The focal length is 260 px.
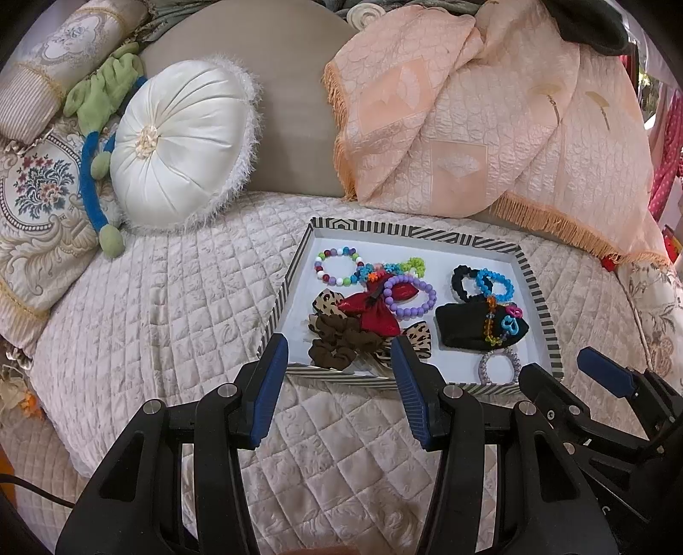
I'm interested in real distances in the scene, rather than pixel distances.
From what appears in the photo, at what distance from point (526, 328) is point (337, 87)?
47.5 cm

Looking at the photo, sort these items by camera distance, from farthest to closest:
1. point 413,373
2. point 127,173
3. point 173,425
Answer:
point 127,173 → point 413,373 → point 173,425

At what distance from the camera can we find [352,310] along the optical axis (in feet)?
0.896

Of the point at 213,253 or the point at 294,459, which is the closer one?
the point at 294,459

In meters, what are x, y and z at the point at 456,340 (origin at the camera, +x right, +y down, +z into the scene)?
(0.128, 0.065, 0.260)

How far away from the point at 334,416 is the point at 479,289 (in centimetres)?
24.3

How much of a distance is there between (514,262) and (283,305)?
1.147 ft

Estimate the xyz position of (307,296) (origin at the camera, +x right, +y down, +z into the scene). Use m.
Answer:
(-0.038, 0.020, 0.325)

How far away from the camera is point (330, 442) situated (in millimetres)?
207

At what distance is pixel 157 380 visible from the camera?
9.26 inches

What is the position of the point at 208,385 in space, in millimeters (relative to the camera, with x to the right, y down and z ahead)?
(-138, 113, 243)

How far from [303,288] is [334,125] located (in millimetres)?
320

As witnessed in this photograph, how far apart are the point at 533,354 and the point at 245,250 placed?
43.7 centimetres

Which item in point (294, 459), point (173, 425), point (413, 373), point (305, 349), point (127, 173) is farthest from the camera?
point (127, 173)

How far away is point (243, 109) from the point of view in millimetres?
377

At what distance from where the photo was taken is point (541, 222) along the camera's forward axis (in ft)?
1.271

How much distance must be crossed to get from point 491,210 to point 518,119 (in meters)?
0.180

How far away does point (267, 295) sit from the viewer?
336mm

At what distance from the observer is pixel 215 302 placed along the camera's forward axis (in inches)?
12.85

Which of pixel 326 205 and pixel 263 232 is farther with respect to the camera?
pixel 326 205

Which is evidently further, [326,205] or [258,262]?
[326,205]

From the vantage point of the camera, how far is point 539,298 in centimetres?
27.7

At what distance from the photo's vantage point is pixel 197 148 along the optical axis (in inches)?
14.23
